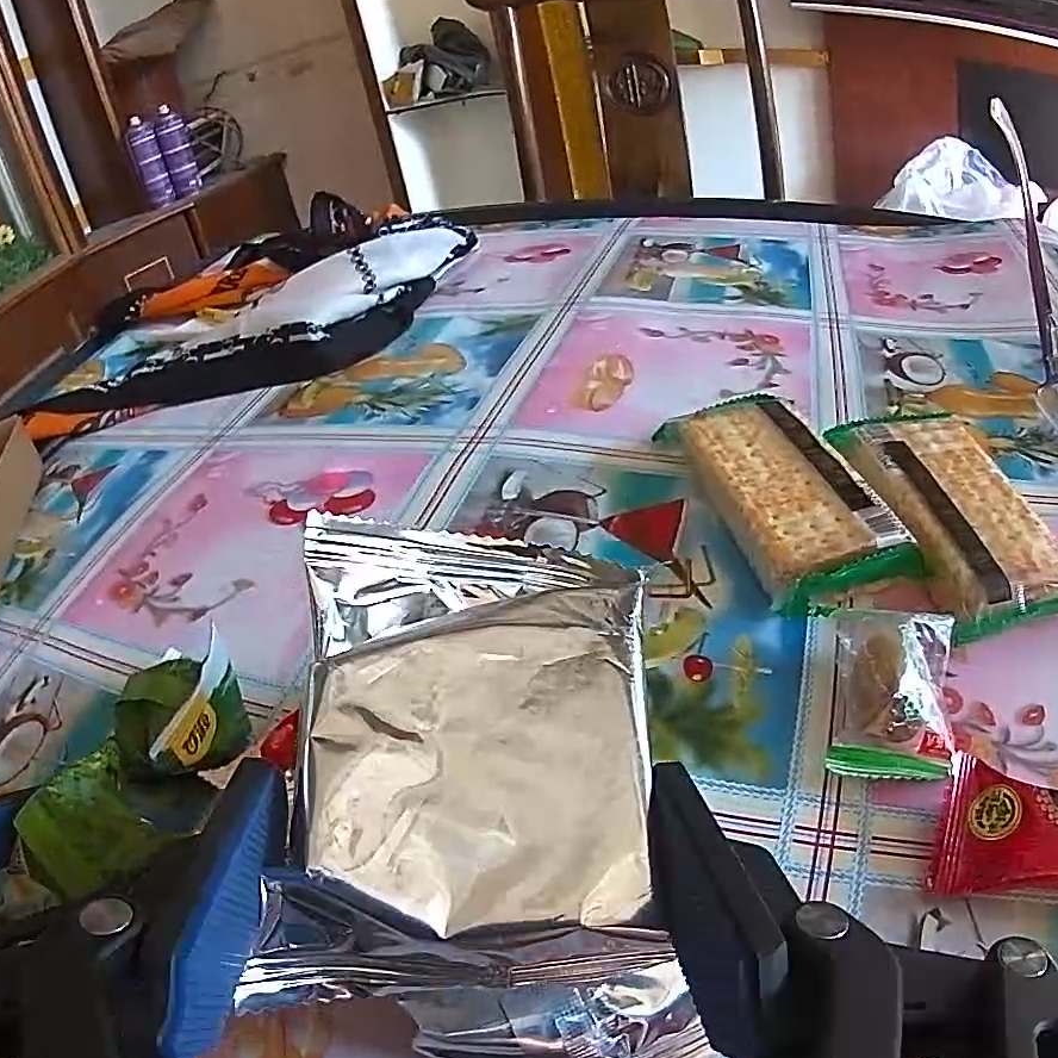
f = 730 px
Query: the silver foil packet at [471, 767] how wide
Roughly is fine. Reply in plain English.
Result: 54 mm
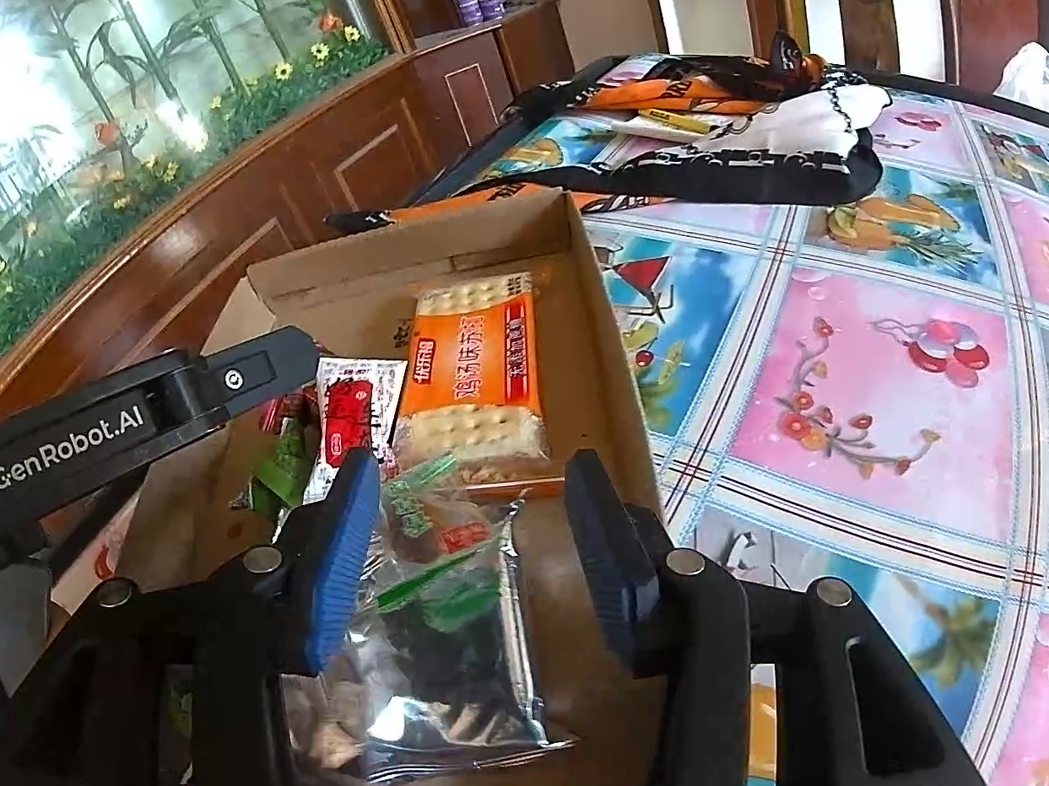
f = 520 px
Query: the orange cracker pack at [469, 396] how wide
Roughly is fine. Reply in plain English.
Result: 54 mm
